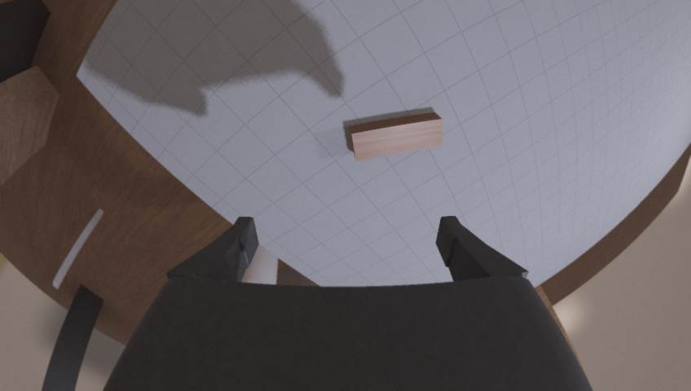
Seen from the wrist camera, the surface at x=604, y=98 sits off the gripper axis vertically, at 10 cm up.
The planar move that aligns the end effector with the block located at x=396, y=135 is 4 cm right and 2 cm up.
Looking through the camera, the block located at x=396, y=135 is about 23 cm away.
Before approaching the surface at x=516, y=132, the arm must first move 19 cm right and 3 cm up.
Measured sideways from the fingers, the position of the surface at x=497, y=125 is 16 cm right.
